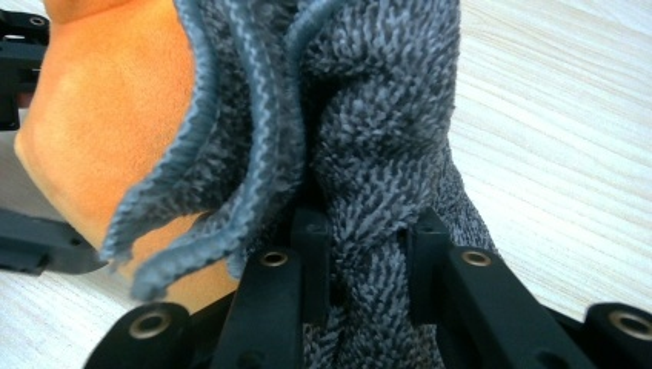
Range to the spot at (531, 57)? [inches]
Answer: approx. 9.2 inches
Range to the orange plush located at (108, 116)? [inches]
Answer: approx. 4.1 inches
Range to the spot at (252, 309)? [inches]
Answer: approx. 2.2 inches
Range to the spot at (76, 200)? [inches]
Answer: approx. 3.5 inches
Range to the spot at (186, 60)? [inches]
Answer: approx. 4.0 inches
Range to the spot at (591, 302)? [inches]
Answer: approx. 6.8 inches
